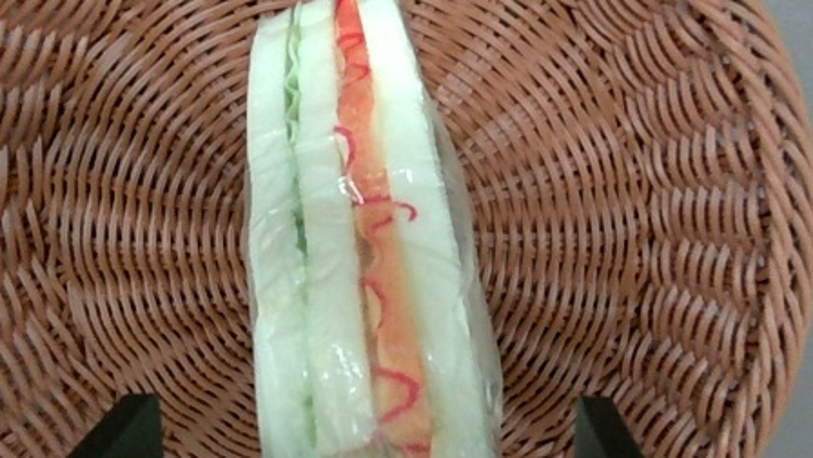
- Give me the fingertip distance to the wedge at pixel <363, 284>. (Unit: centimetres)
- 3.0 cm
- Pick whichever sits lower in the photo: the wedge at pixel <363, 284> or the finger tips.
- the finger tips
